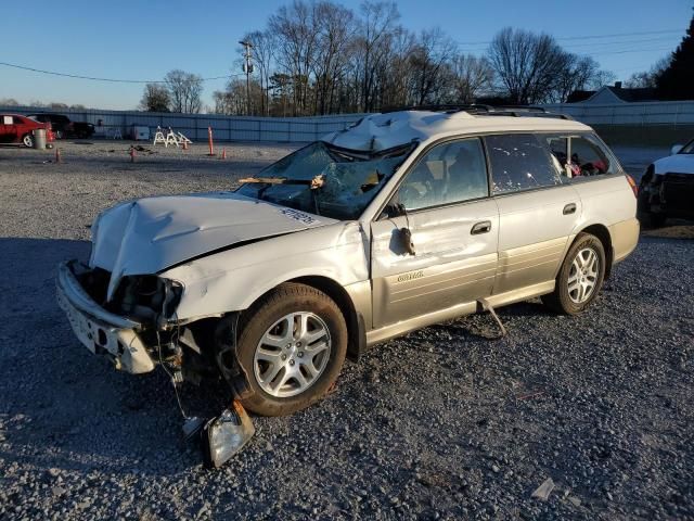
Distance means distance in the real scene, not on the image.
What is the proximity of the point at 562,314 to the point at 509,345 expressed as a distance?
99 centimetres

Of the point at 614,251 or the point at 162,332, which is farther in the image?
the point at 614,251

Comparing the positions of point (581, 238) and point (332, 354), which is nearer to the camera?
point (332, 354)

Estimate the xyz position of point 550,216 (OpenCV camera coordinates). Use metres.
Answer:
(1.71, -0.37, 4.77)

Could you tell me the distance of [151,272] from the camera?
3.08m

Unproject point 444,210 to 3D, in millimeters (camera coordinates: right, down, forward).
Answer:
(695, -361, 4070)

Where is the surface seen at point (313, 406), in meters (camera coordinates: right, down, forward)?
(-0.21, 0.91, 3.56)

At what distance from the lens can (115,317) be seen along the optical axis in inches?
120

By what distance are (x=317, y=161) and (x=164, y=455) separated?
256 centimetres

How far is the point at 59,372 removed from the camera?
3.88 m

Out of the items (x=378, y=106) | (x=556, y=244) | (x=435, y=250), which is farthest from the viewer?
(x=378, y=106)

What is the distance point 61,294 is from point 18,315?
1.63 meters

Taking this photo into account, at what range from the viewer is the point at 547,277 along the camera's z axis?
4930mm

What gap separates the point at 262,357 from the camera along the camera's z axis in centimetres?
329

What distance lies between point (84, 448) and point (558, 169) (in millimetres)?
4268

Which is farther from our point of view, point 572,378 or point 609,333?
point 609,333

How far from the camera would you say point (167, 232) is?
131 inches

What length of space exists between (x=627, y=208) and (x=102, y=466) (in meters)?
5.06

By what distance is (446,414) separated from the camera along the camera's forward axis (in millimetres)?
3500

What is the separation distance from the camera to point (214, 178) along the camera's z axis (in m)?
15.6

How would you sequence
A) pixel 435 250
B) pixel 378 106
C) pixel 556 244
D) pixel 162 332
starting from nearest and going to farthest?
pixel 162 332
pixel 435 250
pixel 556 244
pixel 378 106

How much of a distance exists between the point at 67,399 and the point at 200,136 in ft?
141

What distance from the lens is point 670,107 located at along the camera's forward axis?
4150 cm
